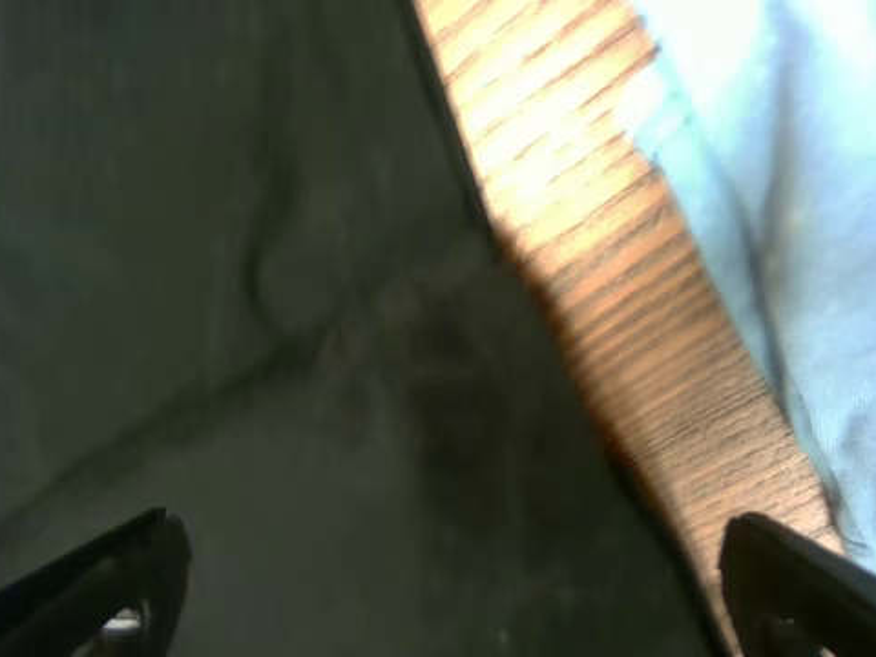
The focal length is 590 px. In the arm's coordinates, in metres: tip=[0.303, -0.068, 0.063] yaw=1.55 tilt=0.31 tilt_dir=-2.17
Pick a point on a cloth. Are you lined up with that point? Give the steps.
Cloth: pixel (833, 117)
Where the gripper would land: (523, 387)
Error right in the picture ≈ 0.060 m
Error up in the picture ≈ 0.068 m
Picture right, in the arm's axes = (cos(yaw), sin(yaw)) = (cos(1.55), sin(1.55)) = (0.021, 1.000)
Picture up, in the arm's axes = (-sin(yaw), cos(yaw)) = (-1.000, 0.021)
Move = error right × picture right + error up × picture up = 0.060 × (0.021, 1.000) + 0.068 × (-1.000, 0.021) = (-0.067, 0.061) m
Target = tip + move = (0.303, -0.068) + (-0.067, 0.061) = (0.236, -0.007) m
Length of the move = √((-0.067)² + 0.061²) = 0.091 m
Lined up (within 0.02 m)? 0.091 ≥ 0.02, so no
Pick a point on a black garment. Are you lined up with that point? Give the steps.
Black garment: pixel (208, 327)
Where the gripper would land: (523, 387)
Error right in the picture ≈ -0.102 m
Error up in the picture ≈ 0.009 m
Picture right, in the arm's axes = (cos(yaw), sin(yaw)) = (cos(1.55), sin(1.55)) = (0.021, 1.000)
Picture up, in the arm's axes = (-sin(yaw), cos(yaw)) = (-1.000, 0.021)
Move = error right × picture right + error up × picture up = -0.102 × (0.021, 1.000) + 0.009 × (-1.000, 0.021) = (-0.011, -0.102) m
Target = tip + move = (0.303, -0.068) + (-0.011, -0.102) = (0.292, -0.170) m
Length of the move = √((-0.011)² + (-0.102)²) = 0.103 m
Lined up (within 0.02 m)? 0.103 ≥ 0.02, so no
